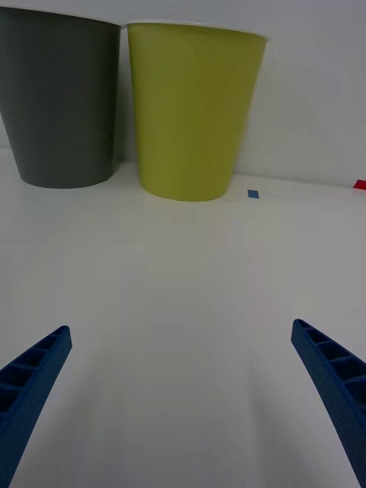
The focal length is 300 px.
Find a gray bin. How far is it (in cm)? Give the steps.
Position in the image: (62, 100)
Edge pixels: (53, 188), (60, 14)
Apparent span = √((60 − 53)² + (188 − 14)²) = 174 px
Actual span ≈ 22.9 cm
Distance from the camera = focal length × actual span ÷ apparent span = 300 × 22.9 ÷ 174 = 39.5 cm
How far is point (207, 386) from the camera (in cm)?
20.7
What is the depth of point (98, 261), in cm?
32.0
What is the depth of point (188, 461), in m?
0.166
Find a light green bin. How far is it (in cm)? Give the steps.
Position in the image: (191, 115)
Edge pixels: (176, 200), (198, 26)
Apparent span = √((198 − 176)² + (200 − 26)²) = 175 px
Actual span ≈ 22.8 cm
Distance from the camera = focal length × actual span ÷ apparent span = 300 × 22.8 ÷ 175 = 39.1 cm
